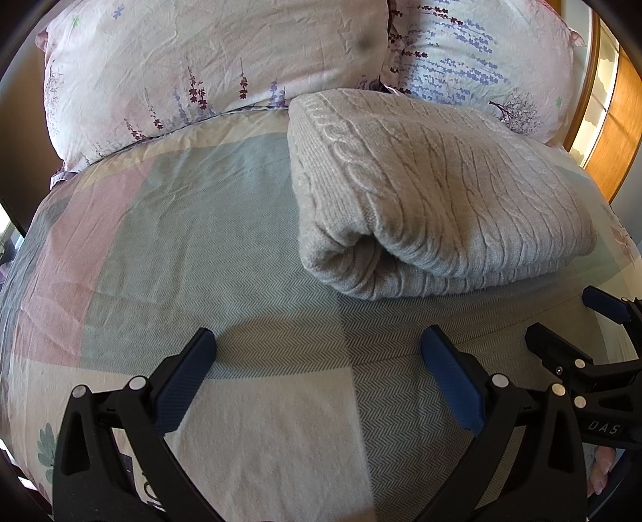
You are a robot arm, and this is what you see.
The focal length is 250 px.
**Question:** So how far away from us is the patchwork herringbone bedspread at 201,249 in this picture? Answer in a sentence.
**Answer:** By my estimate, the patchwork herringbone bedspread at 201,249 is 5.8 inches from the camera.

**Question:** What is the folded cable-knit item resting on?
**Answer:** It is resting on the bed, on top of the patterned cover.

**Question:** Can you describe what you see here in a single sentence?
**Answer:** Black gripper jaws with dark blue pads reach over a bed with a patchwork-patterned cover, a folded beige cable-knit item and floral pillows.

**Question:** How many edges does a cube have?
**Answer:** A cube has twelve edges.

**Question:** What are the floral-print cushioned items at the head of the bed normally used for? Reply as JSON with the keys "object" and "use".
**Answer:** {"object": "pillow", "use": "supporting the head while resting or sleeping"}

